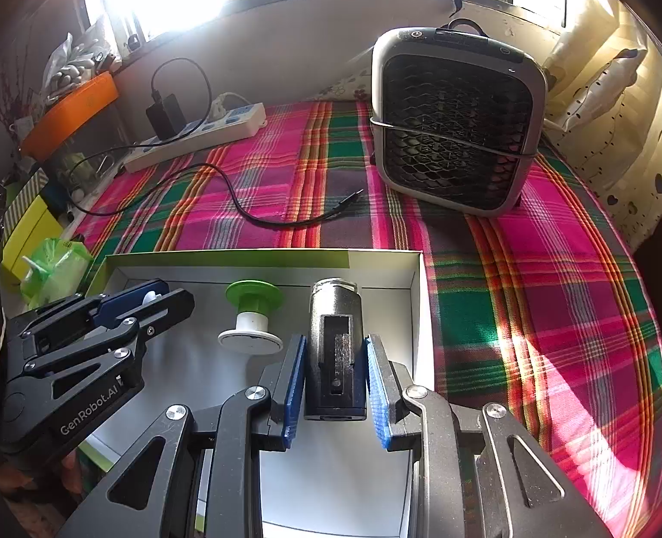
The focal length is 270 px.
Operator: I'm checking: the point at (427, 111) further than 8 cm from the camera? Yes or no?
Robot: yes
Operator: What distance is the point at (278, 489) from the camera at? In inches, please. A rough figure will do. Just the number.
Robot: 4
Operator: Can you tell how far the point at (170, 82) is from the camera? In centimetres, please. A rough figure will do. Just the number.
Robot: 36
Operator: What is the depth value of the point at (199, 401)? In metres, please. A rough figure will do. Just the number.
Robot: 0.13
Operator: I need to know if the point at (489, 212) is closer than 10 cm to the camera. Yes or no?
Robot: no
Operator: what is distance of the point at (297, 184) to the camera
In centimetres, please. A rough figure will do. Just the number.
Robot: 23
